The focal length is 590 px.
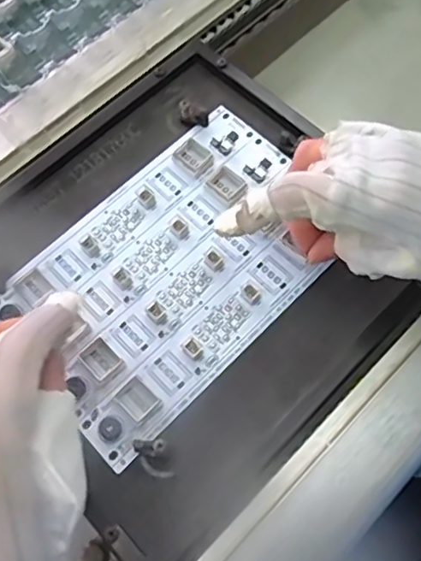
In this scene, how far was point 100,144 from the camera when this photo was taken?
39.2cm

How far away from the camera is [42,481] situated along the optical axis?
224 millimetres

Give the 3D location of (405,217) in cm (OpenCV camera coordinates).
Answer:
(8.7, -2.9, 27.1)

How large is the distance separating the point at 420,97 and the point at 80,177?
0.361m

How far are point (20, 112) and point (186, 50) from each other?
124mm

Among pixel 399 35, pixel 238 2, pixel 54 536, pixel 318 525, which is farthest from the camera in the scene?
pixel 399 35

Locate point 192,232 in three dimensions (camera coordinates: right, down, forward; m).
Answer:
(-0.011, -0.031, 0.367)

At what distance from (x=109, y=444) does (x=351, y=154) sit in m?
0.195

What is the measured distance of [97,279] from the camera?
1.165ft

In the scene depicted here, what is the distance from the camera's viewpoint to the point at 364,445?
1.022 ft

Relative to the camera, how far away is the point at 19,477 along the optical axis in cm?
21.6

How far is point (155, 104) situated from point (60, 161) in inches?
3.02

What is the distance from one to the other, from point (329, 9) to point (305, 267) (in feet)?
0.975

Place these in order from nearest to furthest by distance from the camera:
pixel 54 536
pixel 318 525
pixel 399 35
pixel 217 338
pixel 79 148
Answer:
pixel 54 536, pixel 318 525, pixel 217 338, pixel 79 148, pixel 399 35

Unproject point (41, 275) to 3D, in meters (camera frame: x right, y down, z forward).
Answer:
(-0.103, -0.003, 0.354)

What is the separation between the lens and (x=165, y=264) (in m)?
0.359

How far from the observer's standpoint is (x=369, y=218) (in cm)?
27.6

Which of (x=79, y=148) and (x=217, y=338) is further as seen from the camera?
(x=79, y=148)

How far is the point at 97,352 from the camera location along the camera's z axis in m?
0.338

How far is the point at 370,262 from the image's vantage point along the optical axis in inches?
12.05

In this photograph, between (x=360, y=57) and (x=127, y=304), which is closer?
(x=127, y=304)

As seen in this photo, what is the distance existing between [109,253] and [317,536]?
19.2 centimetres
